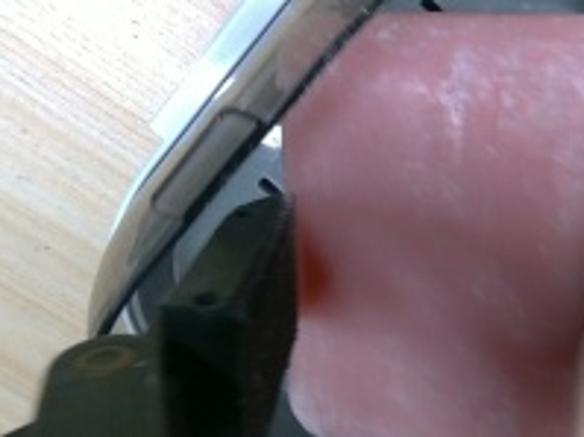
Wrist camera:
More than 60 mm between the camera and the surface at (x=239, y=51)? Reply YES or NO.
YES.
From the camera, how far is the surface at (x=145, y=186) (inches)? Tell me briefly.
From the viewpoint of this photo, the surface at (x=145, y=186) is 6.9 in away.
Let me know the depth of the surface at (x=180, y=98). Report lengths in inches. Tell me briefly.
The range from the camera to the surface at (x=180, y=98) is 6.5 in.
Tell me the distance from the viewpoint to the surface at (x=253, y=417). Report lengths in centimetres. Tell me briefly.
Along the camera's viewing axis, the surface at (x=253, y=417) is 7.9 cm out.
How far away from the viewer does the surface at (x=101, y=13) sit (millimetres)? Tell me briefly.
The surface at (x=101, y=13) appears at a camera distance of 162 mm.
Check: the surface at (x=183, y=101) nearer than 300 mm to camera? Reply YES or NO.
YES.
